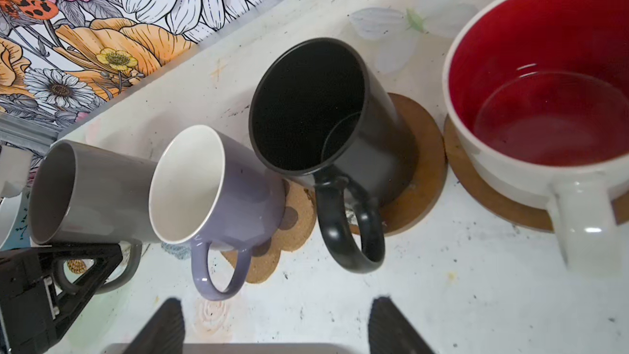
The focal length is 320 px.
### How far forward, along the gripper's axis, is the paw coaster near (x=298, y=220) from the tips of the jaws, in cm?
15.7

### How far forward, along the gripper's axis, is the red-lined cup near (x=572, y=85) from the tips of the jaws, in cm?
11.1

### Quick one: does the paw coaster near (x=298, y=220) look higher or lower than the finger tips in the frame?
higher

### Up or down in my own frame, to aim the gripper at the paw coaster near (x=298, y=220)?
down

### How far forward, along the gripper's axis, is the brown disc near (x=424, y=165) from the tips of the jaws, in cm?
13.1

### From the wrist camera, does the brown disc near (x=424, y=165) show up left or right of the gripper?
right

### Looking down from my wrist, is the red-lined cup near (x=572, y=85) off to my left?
no

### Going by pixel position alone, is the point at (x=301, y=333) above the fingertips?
no

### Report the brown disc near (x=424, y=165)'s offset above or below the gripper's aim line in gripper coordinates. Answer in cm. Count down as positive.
3.6

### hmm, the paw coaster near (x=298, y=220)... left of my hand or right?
right

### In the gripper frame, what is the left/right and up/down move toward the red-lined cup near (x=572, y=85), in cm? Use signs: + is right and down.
17.0, -2.7

